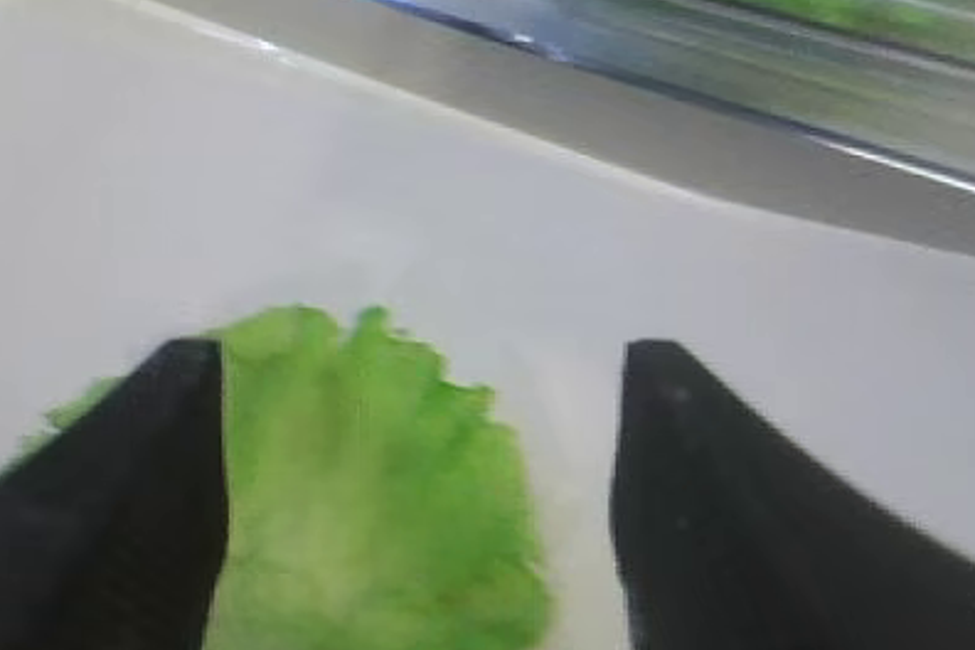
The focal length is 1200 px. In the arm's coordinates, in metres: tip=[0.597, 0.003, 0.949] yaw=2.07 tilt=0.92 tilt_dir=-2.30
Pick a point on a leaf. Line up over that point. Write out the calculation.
Leaf: at (368, 562)
Spot straight below the gripper: (660, 576)
Error right in the image ≈ -0.046 m
Error up in the image ≈ 0.003 m
Image right, in the arm's axes = (cos(yaw), sin(yaw)) = (cos(2.07), sin(2.07)) = (-0.479, 0.878)
Image up, in the arm's axes = (-sin(yaw), cos(yaw)) = (-0.878, -0.479)
Move = error right × image right + error up × image up = -0.046 × (-0.479, 0.878) + 0.003 × (-0.878, -0.479) = (0.019, -0.042) m
Target = tip + move = (0.597, 0.003) + (0.019, -0.042) = (0.616, -0.039) m
Distance to move = √(0.019² + (-0.042)²) = 0.046 m
Lined up already (within 0.02 m)? 0.046 ≥ 0.02, so no
